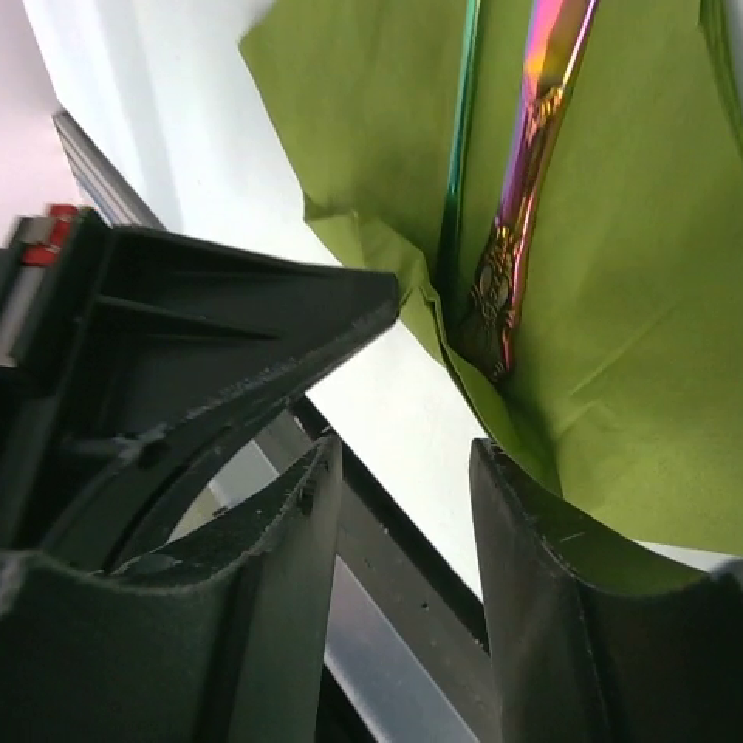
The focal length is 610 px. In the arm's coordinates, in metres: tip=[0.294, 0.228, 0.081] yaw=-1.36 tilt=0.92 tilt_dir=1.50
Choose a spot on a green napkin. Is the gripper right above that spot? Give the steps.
Green napkin: pixel (653, 403)
Spot straight below the gripper: (574, 348)
Gap right in the picture ≈ 0.028 m
Gap up in the picture ≈ -0.003 m
Picture right, in the arm's axes = (cos(yaw), sin(yaw)) = (cos(-1.36), sin(-1.36)) = (0.209, -0.978)
Picture up, in the arm's axes = (-sin(yaw), cos(yaw)) = (0.978, 0.209)
Move = gap right × picture right + gap up × picture up = 0.028 × (0.209, -0.978) + (-0.003) × (0.978, 0.209) = (0.003, -0.028) m
New position = tip + move = (0.294, 0.228) + (0.003, -0.028) = (0.297, 0.200) m
Distance to move = √(0.003² + (-0.028)²) = 0.028 m
Lined up (within 0.02 m)? 0.028 ≥ 0.02, so no
